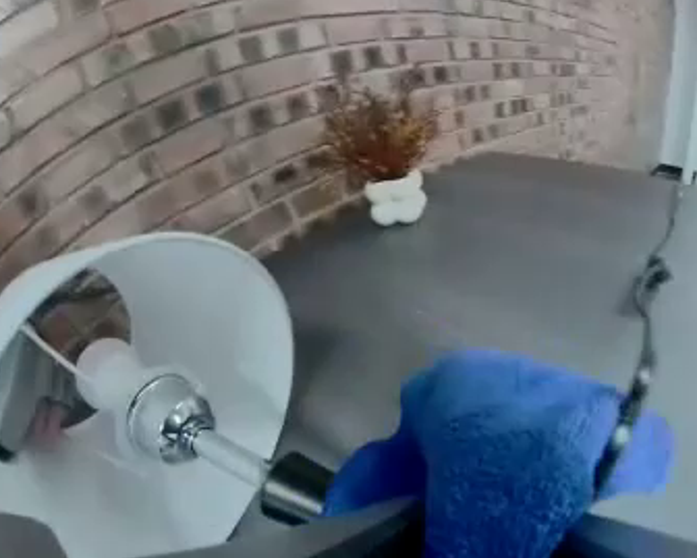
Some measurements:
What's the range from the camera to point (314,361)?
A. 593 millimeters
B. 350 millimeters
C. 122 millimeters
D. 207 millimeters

B

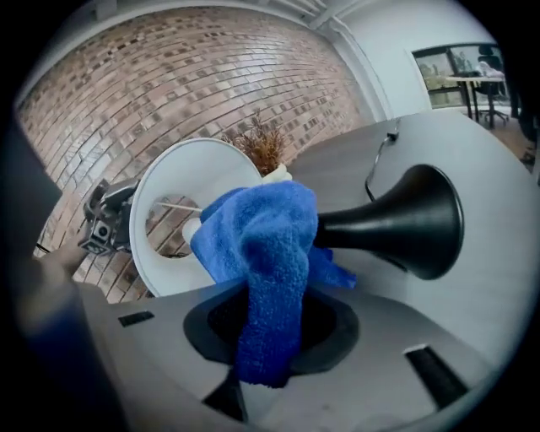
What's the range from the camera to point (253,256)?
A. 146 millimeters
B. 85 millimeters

B

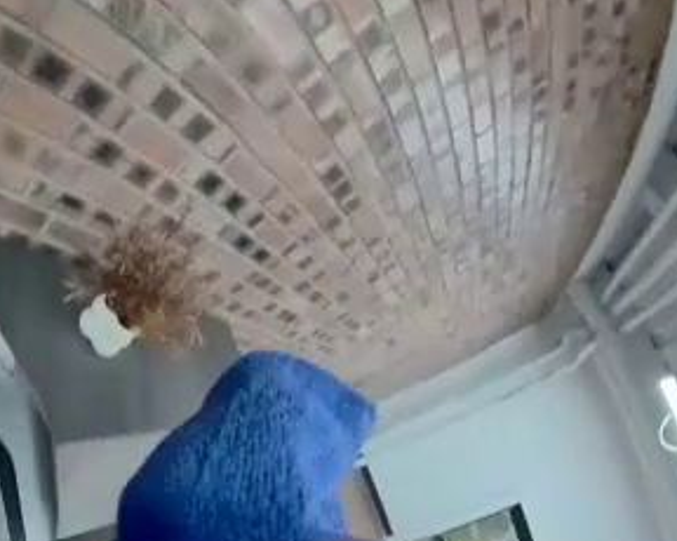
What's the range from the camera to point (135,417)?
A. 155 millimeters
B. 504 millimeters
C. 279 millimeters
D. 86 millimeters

B

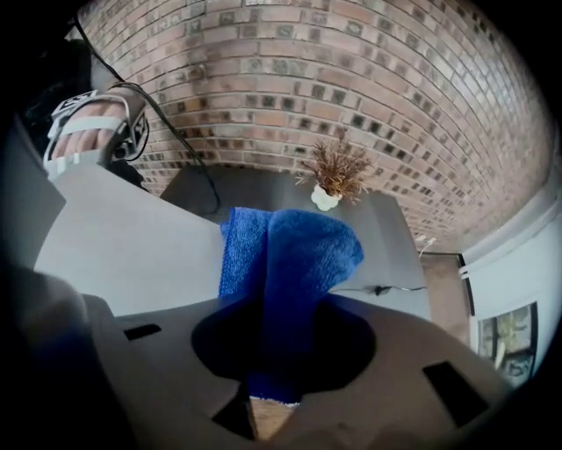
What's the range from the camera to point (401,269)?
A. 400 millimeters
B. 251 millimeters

A

